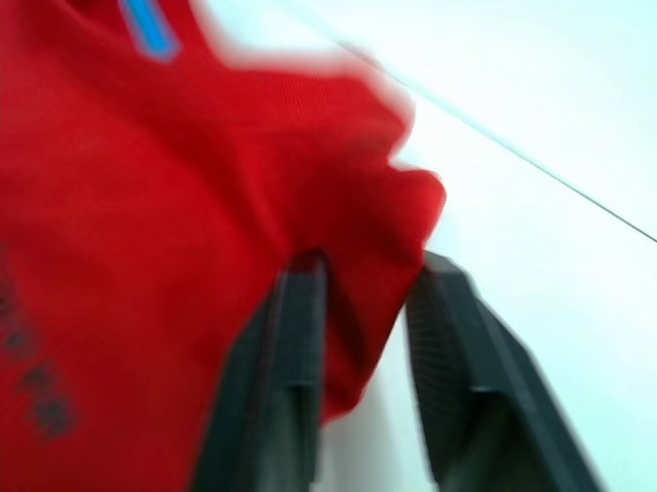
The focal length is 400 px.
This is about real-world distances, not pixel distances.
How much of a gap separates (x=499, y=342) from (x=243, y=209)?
6.8 cm

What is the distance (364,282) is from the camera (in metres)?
0.08

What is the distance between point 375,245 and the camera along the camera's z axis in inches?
3.28

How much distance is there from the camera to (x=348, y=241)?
8.9 cm

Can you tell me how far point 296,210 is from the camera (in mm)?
103

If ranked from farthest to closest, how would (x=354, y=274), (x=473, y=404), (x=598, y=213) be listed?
(x=598, y=213), (x=354, y=274), (x=473, y=404)

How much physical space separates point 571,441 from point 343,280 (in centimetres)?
4.7

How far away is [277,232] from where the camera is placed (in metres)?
0.10

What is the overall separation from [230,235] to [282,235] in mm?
14

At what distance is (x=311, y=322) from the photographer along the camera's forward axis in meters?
0.07

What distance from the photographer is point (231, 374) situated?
62mm

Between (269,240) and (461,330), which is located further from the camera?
(269,240)

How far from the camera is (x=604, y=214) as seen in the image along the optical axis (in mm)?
184

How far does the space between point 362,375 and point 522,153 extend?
0.14 m

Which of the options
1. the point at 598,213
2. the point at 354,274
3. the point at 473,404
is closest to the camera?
the point at 473,404

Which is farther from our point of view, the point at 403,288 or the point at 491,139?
the point at 491,139

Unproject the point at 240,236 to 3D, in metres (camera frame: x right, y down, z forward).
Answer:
(-0.023, -0.002, 0.104)

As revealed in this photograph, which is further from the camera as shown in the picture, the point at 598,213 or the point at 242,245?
the point at 598,213

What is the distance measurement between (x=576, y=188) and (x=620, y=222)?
0.03 m

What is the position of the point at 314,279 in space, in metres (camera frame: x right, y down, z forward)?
(-0.002, 0.007, 0.074)

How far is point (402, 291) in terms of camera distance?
78 mm

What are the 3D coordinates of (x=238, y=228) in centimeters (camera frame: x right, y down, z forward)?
(-2.3, -0.4, 10.5)
